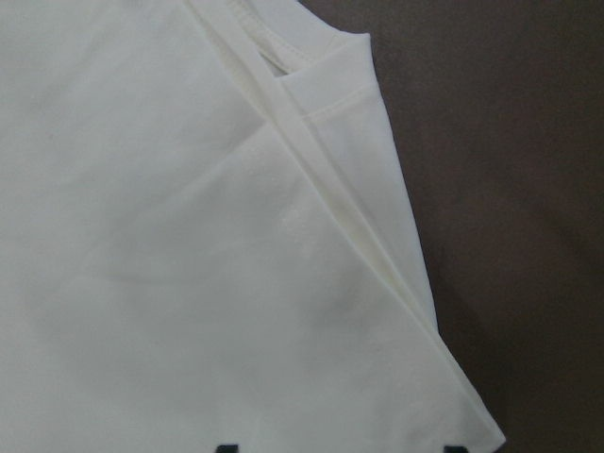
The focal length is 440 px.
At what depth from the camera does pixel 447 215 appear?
0.564ft

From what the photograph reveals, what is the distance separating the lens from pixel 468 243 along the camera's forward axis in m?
0.17

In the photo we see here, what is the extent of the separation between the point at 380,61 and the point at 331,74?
0.02m

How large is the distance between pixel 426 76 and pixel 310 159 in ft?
0.19

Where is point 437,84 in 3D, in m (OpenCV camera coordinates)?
(0.055, -0.058, 0.179)

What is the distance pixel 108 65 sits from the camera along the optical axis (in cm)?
21.4

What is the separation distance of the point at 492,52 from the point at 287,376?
155mm

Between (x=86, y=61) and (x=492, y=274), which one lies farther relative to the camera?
(x=86, y=61)

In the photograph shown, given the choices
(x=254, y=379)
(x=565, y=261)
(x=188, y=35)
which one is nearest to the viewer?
(x=565, y=261)

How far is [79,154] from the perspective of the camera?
0.21m

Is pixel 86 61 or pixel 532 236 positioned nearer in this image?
pixel 532 236

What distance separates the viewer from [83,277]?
0.20m

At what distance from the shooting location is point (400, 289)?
173mm

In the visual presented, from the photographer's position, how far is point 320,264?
0.18 m

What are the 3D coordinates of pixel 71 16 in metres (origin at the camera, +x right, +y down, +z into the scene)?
(-0.119, -0.107, 0.222)

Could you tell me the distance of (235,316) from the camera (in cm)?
18.7

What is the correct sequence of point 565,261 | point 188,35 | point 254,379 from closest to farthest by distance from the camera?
point 565,261 < point 254,379 < point 188,35

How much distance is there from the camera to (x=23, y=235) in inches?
8.46

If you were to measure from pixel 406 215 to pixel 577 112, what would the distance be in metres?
0.07

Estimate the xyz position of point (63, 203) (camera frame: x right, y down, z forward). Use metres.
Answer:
(-0.116, -0.011, 0.212)

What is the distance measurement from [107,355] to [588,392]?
19.5 centimetres

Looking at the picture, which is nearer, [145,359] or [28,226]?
[145,359]

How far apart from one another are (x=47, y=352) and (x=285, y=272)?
0.12 metres
